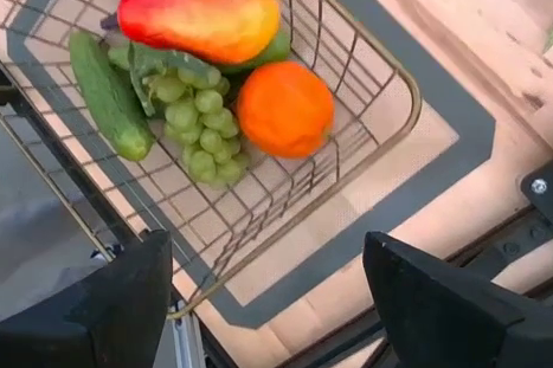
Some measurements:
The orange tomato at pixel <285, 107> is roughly 71 millimetres across.
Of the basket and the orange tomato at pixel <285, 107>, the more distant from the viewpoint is the basket.
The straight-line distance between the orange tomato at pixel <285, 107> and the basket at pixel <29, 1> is 326 millimetres.
